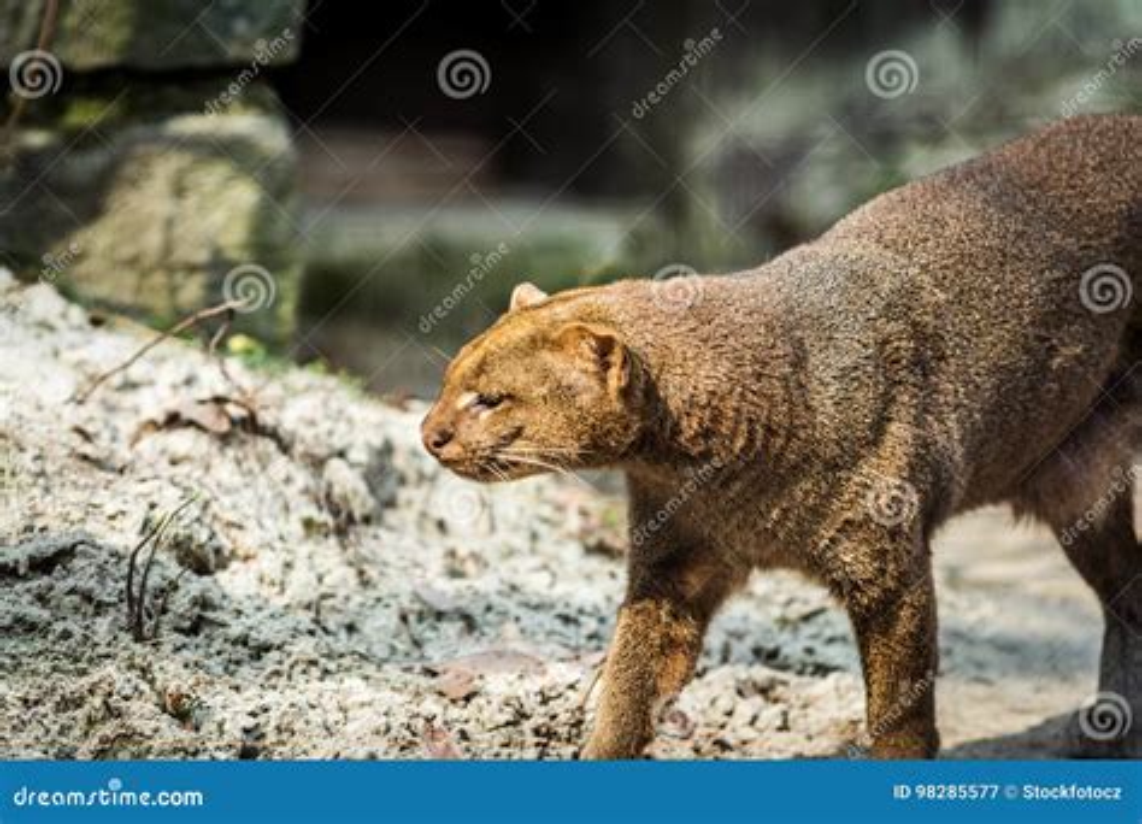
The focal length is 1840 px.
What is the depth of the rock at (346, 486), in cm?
665.2
